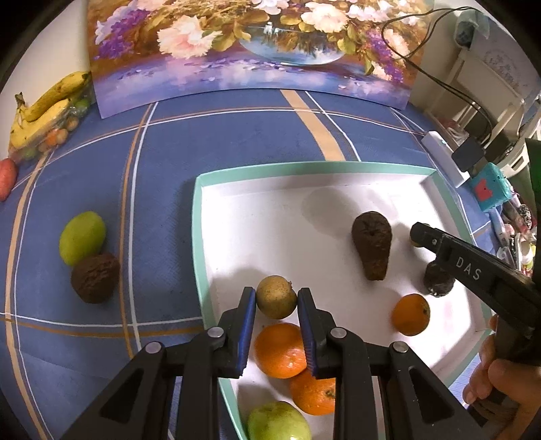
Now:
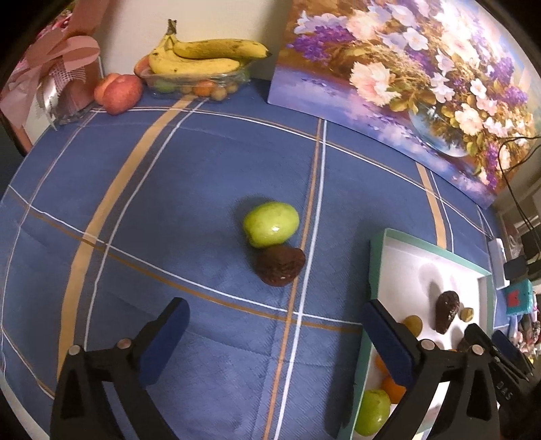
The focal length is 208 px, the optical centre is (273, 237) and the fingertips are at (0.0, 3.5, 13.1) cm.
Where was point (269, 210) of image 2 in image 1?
[68, 228]
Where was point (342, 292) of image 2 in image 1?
[175, 282]
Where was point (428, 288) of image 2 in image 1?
[329, 223]
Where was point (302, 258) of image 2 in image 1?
[107, 261]
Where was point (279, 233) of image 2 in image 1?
[79, 246]
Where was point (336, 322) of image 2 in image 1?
[177, 322]
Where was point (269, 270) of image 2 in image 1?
[81, 288]
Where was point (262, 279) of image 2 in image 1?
[82, 299]
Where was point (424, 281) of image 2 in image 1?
[318, 216]
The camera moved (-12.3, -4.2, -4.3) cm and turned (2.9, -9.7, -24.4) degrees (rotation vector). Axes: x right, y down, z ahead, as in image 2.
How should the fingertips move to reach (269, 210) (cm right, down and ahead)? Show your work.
In image 1: (68, 228)
Lens distortion: too large to triangulate
Depth by eye ≈ 17.3 cm
Right of the camera = (x − centre x) × depth / focal length = (269 − 273) × 17.3 / 208 = -0.3 cm
Down from the camera = (y − centre y) × depth / focal length = (210 − 237) × 17.3 / 208 = -2.2 cm
Offset = (right, down, depth) − fingertips = (-0.3, -2.2, 17.3) − (0.0, 3.5, 13.1) = (-0.3, -5.7, 4.2) cm
Between the fingers? no
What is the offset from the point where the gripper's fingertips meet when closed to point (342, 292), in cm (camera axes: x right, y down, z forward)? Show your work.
In image 1: (175, 282)
Lens distortion: too large to triangulate
Depth by eye ≈ 19.0 cm
Right of the camera ≈ 6.7 cm
Down from the camera ≈ 5.3 cm
Offset = (right, down, depth) − fingertips = (6.7, 5.3, 19.0) − (0.0, 3.5, 13.1) = (6.7, 1.8, 5.9) cm
Between the fingers? no
